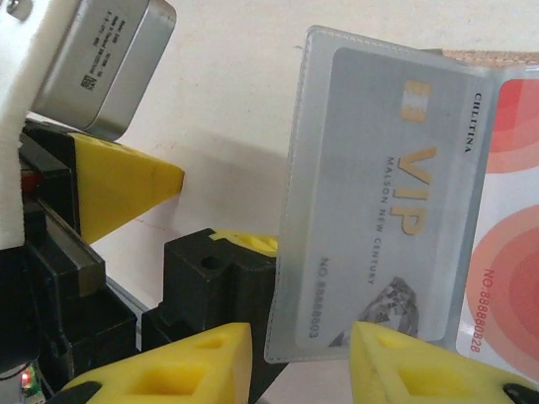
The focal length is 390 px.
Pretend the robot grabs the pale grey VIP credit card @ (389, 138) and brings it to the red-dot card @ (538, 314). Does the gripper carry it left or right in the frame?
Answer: right
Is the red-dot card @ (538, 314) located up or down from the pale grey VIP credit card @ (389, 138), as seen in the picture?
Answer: down
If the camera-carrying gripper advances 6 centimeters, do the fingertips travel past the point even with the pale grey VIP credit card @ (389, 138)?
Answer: yes
